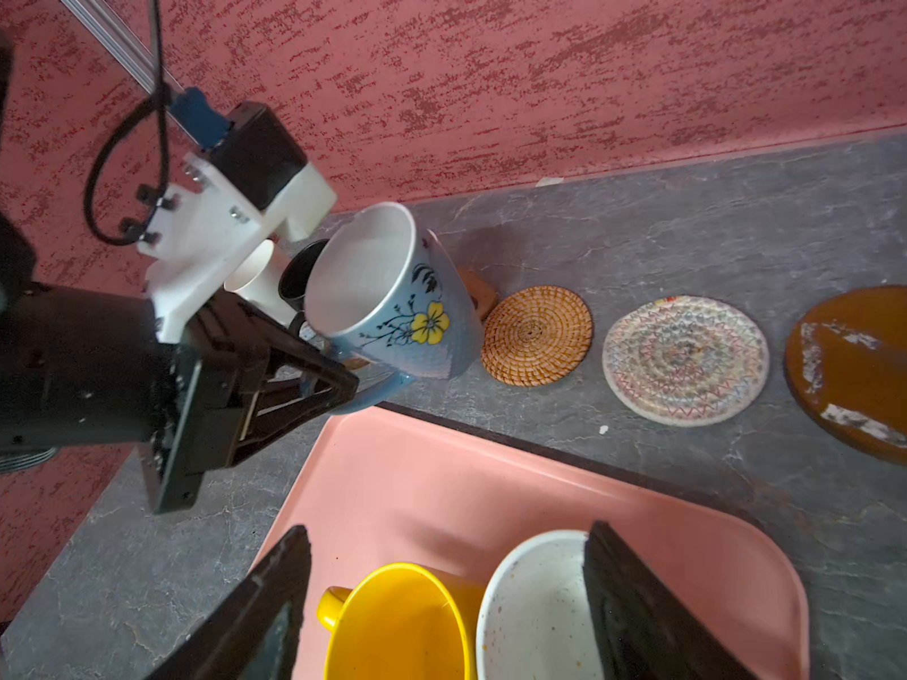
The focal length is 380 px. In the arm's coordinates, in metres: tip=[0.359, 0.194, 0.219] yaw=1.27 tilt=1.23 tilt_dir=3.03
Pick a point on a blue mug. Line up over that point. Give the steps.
Blue mug: at (405, 318)
Going straight down, the gripper lands at: (593, 629)
Offset right in the picture ≈ -0.033 m
Offset up in the picture ≈ 0.109 m
Picture right, in the arm's axes = (cos(yaw), sin(yaw)) = (cos(1.27), sin(1.27)) = (0.296, 0.955)
Picture up, in the arm's axes = (-sin(yaw), cos(yaw)) = (-0.955, 0.296)
Move = offset right × picture right + offset up × picture up = -0.033 × (0.296, 0.955) + 0.109 × (-0.955, 0.296) = (-0.114, 0.001) m
Target = tip + move = (0.359, 0.194) + (-0.114, 0.001) = (0.245, 0.195) m
Distance to move = √((-0.114)² + 0.001²) = 0.114 m
Lined up to begin with (within 0.02 m)? 0.114 ≥ 0.02, so no
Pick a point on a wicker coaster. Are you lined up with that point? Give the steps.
Wicker coaster: at (537, 336)
Going straight down, the gripper lands at: (593, 629)
Offset right in the picture ≈ 0.005 m, after correcting for the viewing angle (in raw pixels, the point is left of the landing spot)
Offset up in the picture ≈ 0.207 m
Picture right, in the arm's axes = (cos(yaw), sin(yaw)) = (cos(1.27), sin(1.27)) = (0.296, 0.955)
Picture up, in the arm's axes = (-sin(yaw), cos(yaw)) = (-0.955, 0.296)
Move = offset right × picture right + offset up × picture up = 0.005 × (0.296, 0.955) + 0.207 × (-0.955, 0.296) = (-0.196, 0.066) m
Target = tip + move = (0.359, 0.194) + (-0.196, 0.066) = (0.163, 0.260) m
Distance to move = √((-0.196)² + 0.066²) = 0.207 m
Lined up (within 0.02 m)? 0.207 ≥ 0.02, so no
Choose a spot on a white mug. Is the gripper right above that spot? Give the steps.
White mug: at (534, 607)
Going straight down, the gripper lands at: (593, 629)
Offset right in the picture ≈ -0.025 m
Offset up in the picture ≈ 0.009 m
Picture right, in the arm's axes = (cos(yaw), sin(yaw)) = (cos(1.27), sin(1.27)) = (0.296, 0.955)
Picture up, in the arm's axes = (-sin(yaw), cos(yaw)) = (-0.955, 0.296)
Move = offset right × picture right + offset up × picture up = -0.025 × (0.296, 0.955) + 0.009 × (-0.955, 0.296) = (-0.016, -0.021) m
Target = tip + move = (0.359, 0.194) + (-0.016, -0.021) = (0.343, 0.173) m
Distance to move = √((-0.016)² + (-0.021)²) = 0.026 m
Lined up (within 0.02 m)? 0.026 ≥ 0.02, so no
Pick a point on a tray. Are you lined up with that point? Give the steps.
Tray: at (405, 471)
Going straight down, the gripper lands at: (593, 629)
Offset right in the picture ≈ -0.135 m
Offset up in the picture ≈ 0.115 m
Picture right, in the arm's axes = (cos(yaw), sin(yaw)) = (cos(1.27), sin(1.27)) = (0.296, 0.955)
Picture up, in the arm's axes = (-sin(yaw), cos(yaw)) = (-0.955, 0.296)
Move = offset right × picture right + offset up × picture up = -0.135 × (0.296, 0.955) + 0.115 × (-0.955, 0.296) = (-0.150, -0.095) m
Target = tip + move = (0.359, 0.194) + (-0.150, -0.095) = (0.209, 0.099) m
Distance to move = √((-0.150)² + (-0.095)²) = 0.178 m
Lined up (within 0.02 m)? 0.178 ≥ 0.02, so no
